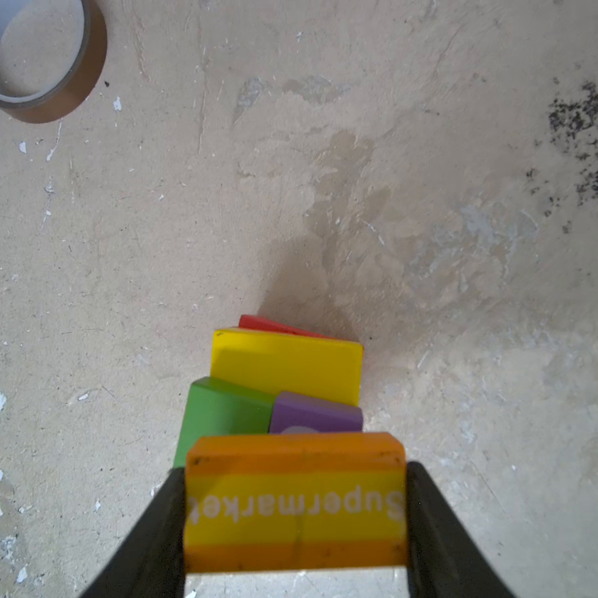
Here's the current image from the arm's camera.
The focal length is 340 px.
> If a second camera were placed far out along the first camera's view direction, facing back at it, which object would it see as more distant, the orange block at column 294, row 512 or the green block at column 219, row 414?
The orange block
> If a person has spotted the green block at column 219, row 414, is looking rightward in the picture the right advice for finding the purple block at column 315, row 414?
Yes
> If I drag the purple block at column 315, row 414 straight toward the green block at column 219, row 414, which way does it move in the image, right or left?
Left
